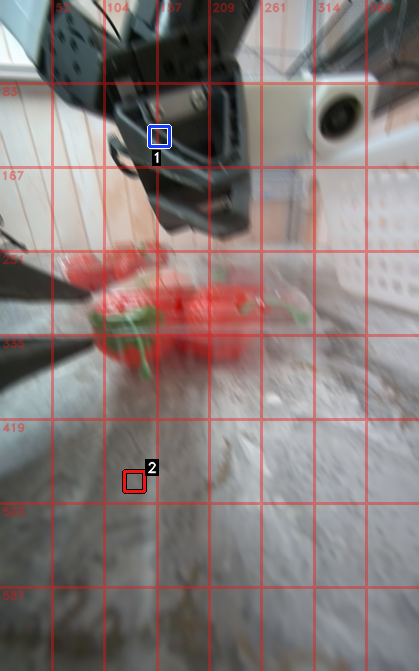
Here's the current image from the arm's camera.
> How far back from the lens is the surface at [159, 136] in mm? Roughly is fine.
119
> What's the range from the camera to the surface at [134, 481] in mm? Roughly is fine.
68
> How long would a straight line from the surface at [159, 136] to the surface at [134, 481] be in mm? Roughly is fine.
149
